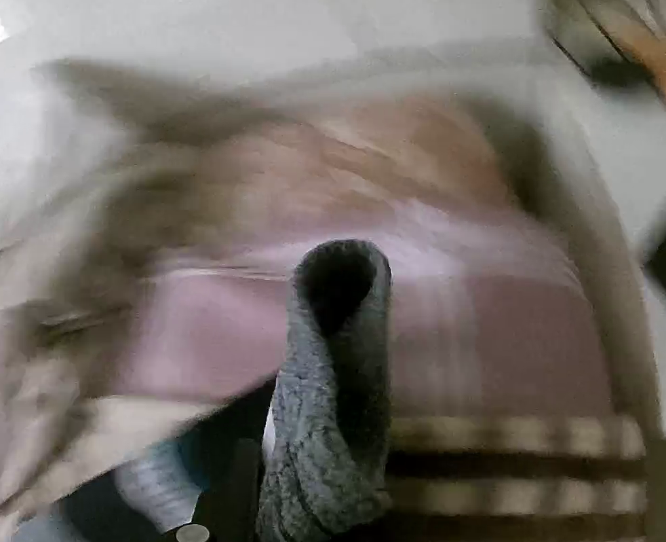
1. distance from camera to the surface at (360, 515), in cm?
Around 6.3 centimeters.
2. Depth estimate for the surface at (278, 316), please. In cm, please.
Around 22.3 centimeters.
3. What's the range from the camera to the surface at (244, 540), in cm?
Around 6.7 centimeters.
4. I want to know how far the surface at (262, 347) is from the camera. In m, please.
Around 0.217 meters.
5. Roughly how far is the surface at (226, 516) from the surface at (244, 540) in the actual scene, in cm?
Around 0.8 centimeters.
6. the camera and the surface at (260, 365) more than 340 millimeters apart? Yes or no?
No.
